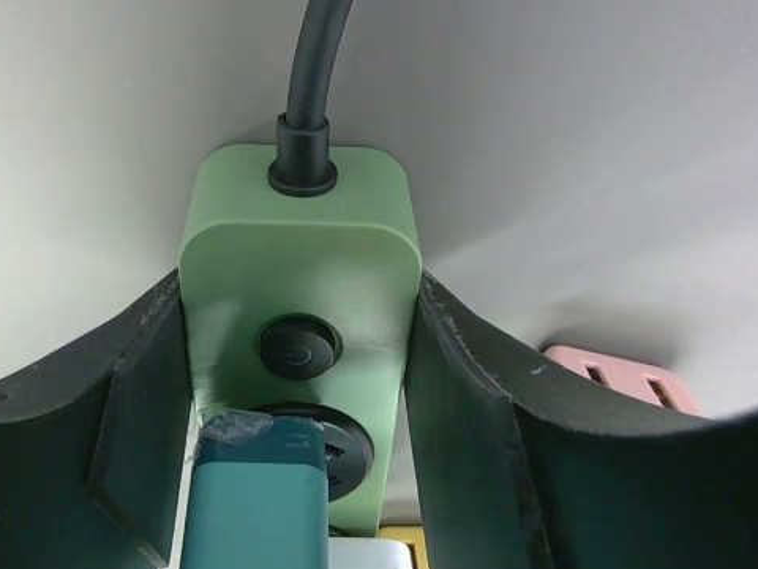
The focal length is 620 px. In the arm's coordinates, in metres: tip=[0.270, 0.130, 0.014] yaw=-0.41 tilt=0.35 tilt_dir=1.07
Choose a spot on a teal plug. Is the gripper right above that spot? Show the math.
Teal plug: pixel (264, 500)
Where the gripper would land: (297, 281)
Gap right in the picture ≈ -0.007 m
Gap up in the picture ≈ -0.012 m
Picture right, in the arm's axes = (cos(yaw), sin(yaw)) = (cos(-0.41), sin(-0.41)) = (0.917, -0.399)
Picture up, in the arm's axes = (-sin(yaw), cos(yaw)) = (0.399, 0.917)
Move = gap right × picture right + gap up × picture up = -0.007 × (0.917, -0.399) + (-0.012) × (0.399, 0.917) = (-0.011, -0.008) m
Target = tip + move = (0.270, 0.130) + (-0.011, -0.008) = (0.259, 0.122) m
Distance to move = √((-0.011)² + (-0.008)²) = 0.014 m
Lined up (within 0.02 m)? 0.014 < 0.02, so yes
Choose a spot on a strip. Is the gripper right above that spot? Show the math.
Strip: pixel (300, 241)
Where the gripper would land: (297, 281)
Gap right in the picture ≈ 0.001 m
Gap up in the picture ≈ 0.031 m
Picture right, in the arm's axes = (cos(yaw), sin(yaw)) = (cos(-0.41), sin(-0.41)) = (0.917, -0.399)
Picture up, in the arm's axes = (-sin(yaw), cos(yaw)) = (0.399, 0.917)
Move = gap right × picture right + gap up × picture up = 0.001 × (0.917, -0.399) + 0.031 × (0.399, 0.917) = (0.013, 0.028) m
Target = tip + move = (0.270, 0.130) + (0.013, 0.028) = (0.283, 0.158) m
Distance to move = √(0.013² + 0.028²) = 0.031 m
Lined up (within 0.02 m)? 0.031 ≥ 0.02, so no
